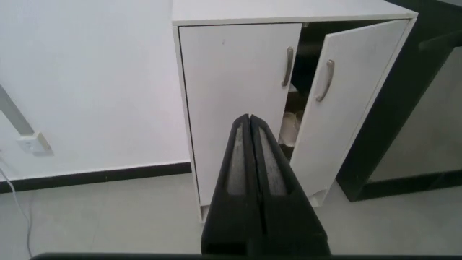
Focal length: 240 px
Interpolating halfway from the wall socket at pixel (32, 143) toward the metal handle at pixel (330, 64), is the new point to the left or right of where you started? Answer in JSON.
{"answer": "right"}
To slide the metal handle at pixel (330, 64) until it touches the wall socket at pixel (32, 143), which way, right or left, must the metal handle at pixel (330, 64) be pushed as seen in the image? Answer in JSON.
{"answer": "left"}
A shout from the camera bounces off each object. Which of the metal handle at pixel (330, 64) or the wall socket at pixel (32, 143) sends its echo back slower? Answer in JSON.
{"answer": "the wall socket"}
